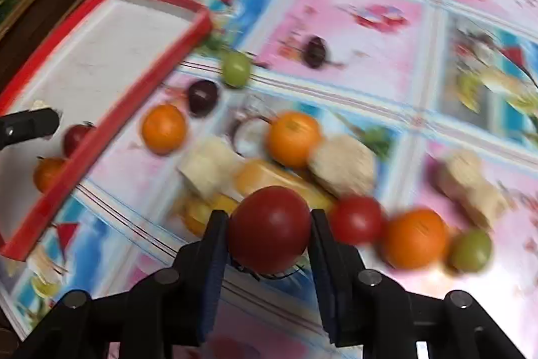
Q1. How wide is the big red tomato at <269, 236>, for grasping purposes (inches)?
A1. 1.2 inches

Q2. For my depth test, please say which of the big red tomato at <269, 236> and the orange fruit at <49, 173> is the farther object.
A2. the orange fruit

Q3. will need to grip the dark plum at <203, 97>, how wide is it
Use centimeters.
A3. 2.5 centimeters

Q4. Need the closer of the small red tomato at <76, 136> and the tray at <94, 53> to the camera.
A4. the small red tomato

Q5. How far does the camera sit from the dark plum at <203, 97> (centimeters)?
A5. 21.8 centimeters

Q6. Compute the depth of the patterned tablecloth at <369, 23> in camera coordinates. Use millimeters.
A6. 243 millimeters

